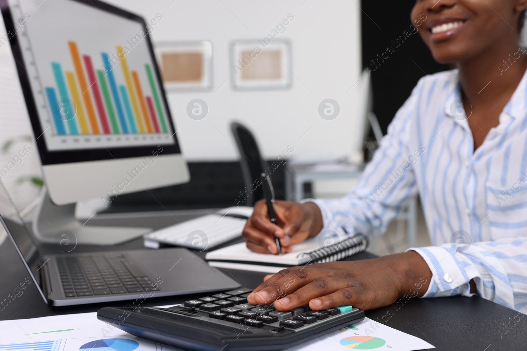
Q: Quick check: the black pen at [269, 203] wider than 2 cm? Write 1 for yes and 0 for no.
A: 0
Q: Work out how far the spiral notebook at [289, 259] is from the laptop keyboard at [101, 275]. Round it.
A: Roughly 23 cm
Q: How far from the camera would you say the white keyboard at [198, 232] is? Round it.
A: Roughly 104 cm
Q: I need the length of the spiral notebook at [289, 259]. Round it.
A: Roughly 21 cm
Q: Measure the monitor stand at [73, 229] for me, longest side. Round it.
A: Roughly 19 cm
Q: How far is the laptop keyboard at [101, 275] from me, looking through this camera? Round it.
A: Roughly 79 cm
